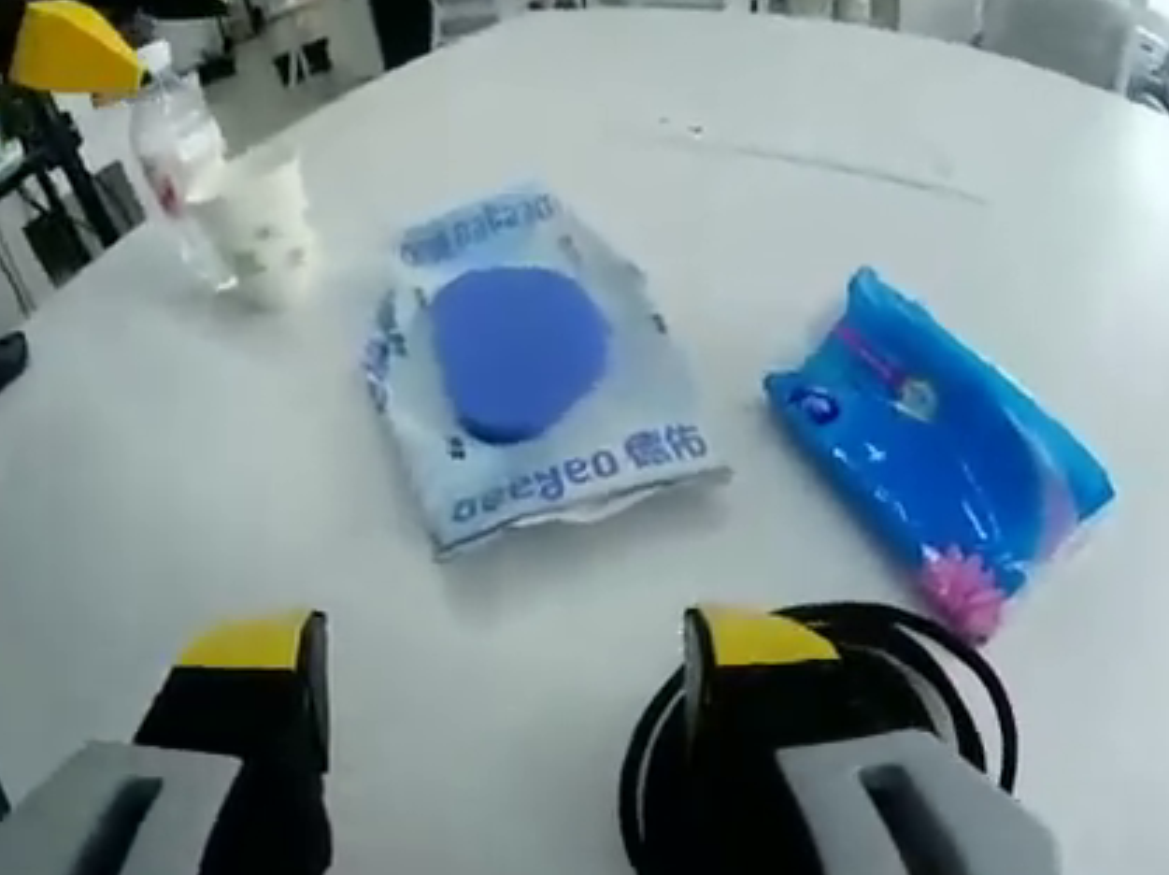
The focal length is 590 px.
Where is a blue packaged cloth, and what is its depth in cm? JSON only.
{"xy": [629, 441], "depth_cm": 19.9}
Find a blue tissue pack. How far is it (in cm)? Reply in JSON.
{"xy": [940, 455], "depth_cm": 15.9}
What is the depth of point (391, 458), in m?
0.24
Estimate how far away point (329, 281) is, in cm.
35.6
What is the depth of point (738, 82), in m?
0.52
